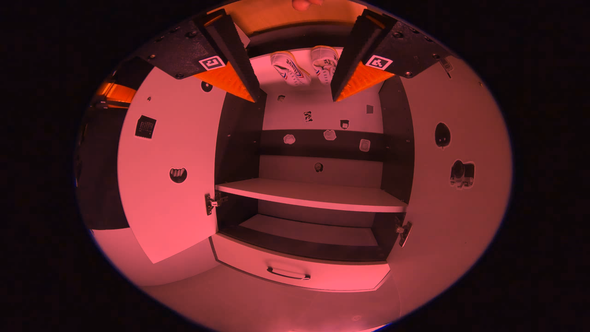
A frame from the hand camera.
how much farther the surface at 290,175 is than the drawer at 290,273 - 27.2 cm
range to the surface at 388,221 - 31.3 cm
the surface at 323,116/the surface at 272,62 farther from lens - The surface at 323,116
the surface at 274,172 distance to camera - 57.6 cm
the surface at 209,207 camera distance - 33.4 cm
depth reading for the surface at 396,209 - 24.0 cm
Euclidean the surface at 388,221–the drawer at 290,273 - 30.8 cm
